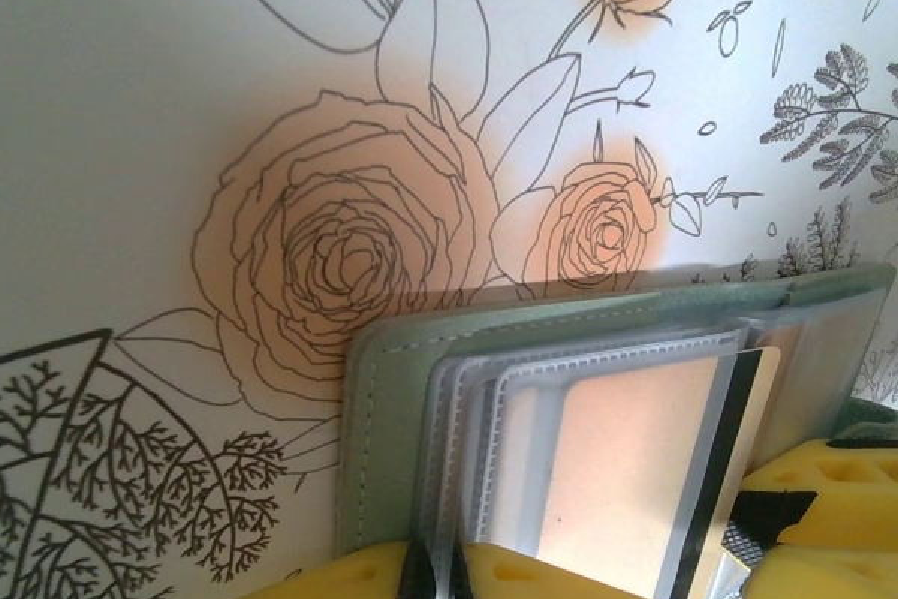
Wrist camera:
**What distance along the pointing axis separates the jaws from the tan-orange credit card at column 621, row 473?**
1.5cm.

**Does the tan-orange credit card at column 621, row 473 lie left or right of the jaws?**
Right.

